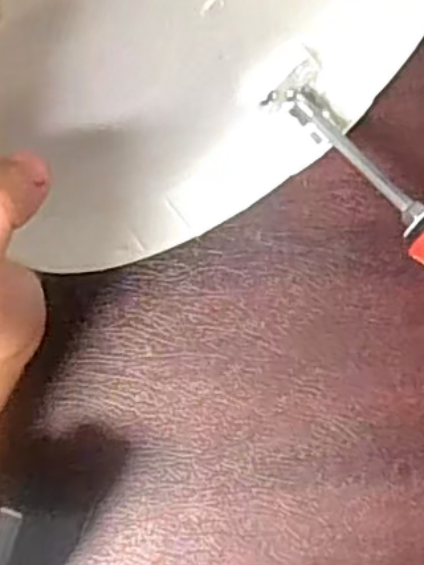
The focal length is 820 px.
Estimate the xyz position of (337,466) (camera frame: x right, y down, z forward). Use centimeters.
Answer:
(5.3, 7.7, 34.7)

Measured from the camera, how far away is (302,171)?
0.360 metres

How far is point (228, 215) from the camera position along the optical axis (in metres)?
0.353

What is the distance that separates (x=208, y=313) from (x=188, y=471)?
6.7 centimetres

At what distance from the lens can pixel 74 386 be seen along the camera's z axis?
0.357m

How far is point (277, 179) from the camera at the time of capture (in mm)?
358

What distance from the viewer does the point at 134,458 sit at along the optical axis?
35.4 cm

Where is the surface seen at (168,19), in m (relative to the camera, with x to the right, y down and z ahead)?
(-0.014, -0.086, 0.262)

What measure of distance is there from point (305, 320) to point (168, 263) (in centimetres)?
6.5

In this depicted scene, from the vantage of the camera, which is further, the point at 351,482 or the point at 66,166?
the point at 351,482

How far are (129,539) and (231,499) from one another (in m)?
0.045

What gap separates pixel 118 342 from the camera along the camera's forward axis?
0.360m

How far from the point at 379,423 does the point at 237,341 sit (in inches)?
2.76

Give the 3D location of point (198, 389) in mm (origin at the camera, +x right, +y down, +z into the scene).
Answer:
(-6, 45, 356)

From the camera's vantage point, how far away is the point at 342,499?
0.345 m

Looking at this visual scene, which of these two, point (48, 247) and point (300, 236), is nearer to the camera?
point (48, 247)

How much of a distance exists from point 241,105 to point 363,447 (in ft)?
0.501

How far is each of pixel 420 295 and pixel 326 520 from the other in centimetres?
10.3

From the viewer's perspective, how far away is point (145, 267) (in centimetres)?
36.5

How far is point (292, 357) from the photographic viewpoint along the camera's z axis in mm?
354

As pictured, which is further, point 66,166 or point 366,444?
point 366,444
